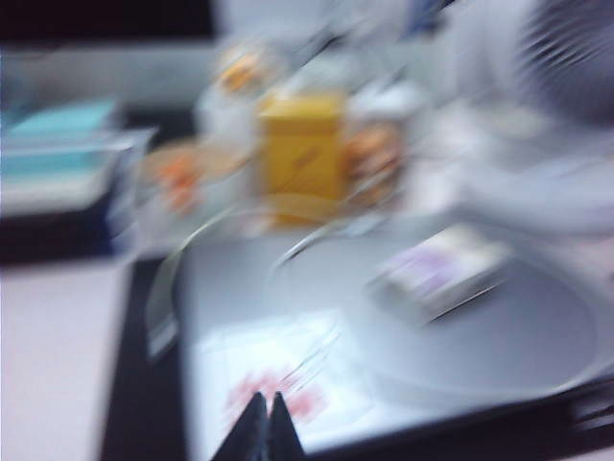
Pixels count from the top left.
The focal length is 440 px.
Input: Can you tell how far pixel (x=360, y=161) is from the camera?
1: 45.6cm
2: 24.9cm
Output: 1: 45.6cm
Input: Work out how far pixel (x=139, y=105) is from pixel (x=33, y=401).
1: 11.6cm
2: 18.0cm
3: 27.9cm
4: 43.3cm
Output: 4: 43.3cm
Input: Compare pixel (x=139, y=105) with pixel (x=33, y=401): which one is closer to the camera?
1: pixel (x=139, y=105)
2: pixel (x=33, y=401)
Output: 2: pixel (x=33, y=401)
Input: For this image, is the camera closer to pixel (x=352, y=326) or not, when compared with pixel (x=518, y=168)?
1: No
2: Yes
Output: 2: Yes
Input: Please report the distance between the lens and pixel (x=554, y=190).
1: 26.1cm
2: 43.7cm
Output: 2: 43.7cm
